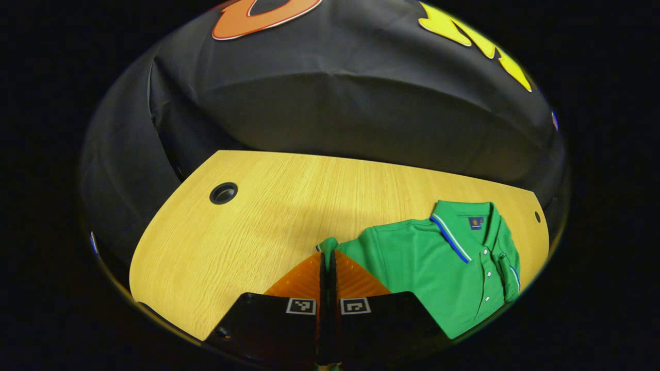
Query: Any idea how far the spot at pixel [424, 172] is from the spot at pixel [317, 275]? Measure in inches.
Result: 11.8 inches
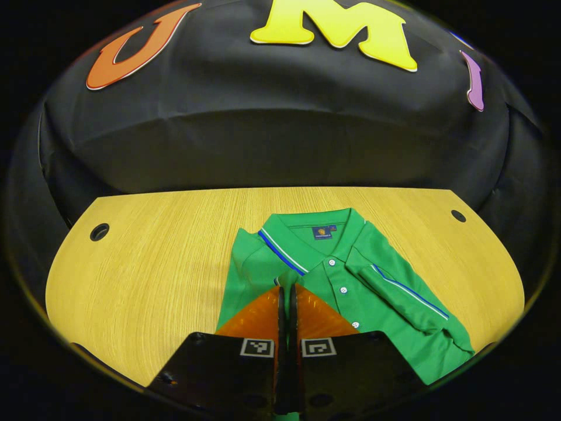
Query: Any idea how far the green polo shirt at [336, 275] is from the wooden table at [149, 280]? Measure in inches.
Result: 10.0 inches
